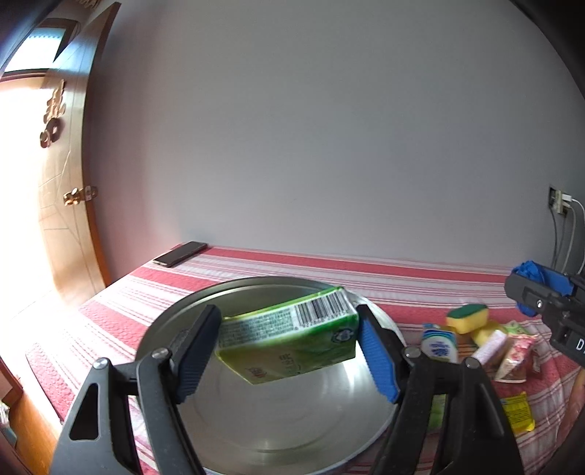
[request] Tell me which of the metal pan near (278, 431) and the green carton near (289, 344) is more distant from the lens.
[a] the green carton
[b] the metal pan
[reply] b
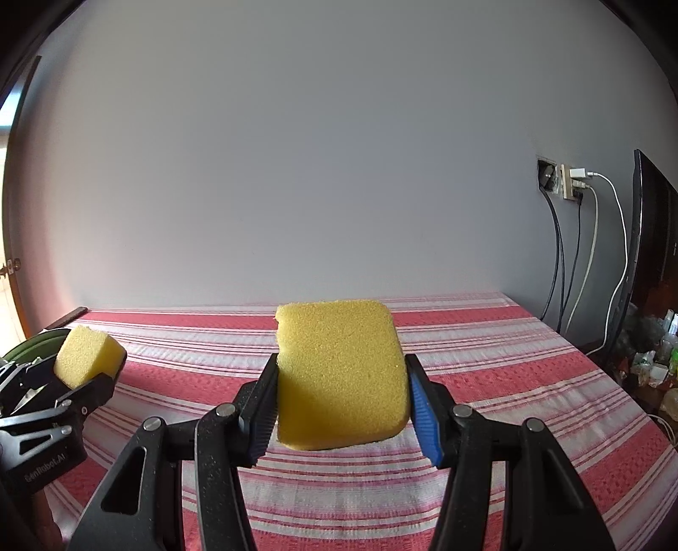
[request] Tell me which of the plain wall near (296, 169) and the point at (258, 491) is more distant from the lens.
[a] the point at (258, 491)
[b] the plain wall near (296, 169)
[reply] b
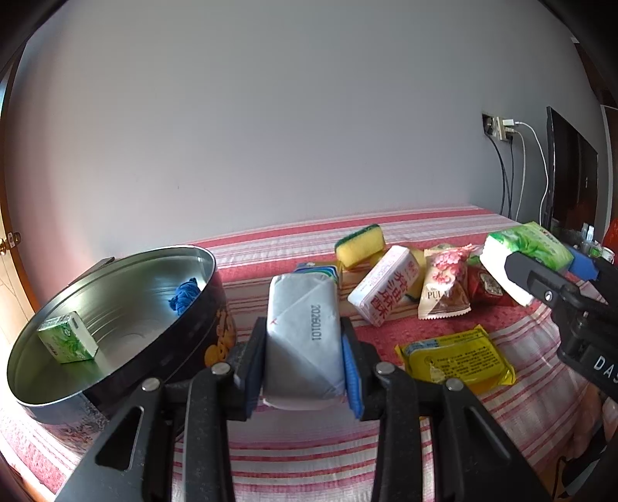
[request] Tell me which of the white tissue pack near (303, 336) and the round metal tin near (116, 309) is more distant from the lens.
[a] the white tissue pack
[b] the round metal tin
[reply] b
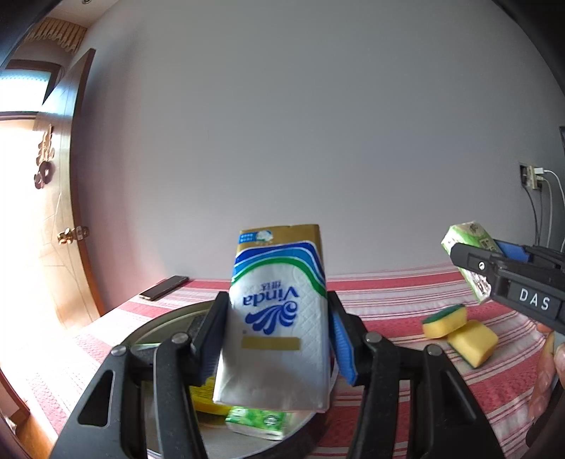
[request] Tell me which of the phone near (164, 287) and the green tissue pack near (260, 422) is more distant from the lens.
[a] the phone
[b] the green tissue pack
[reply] a
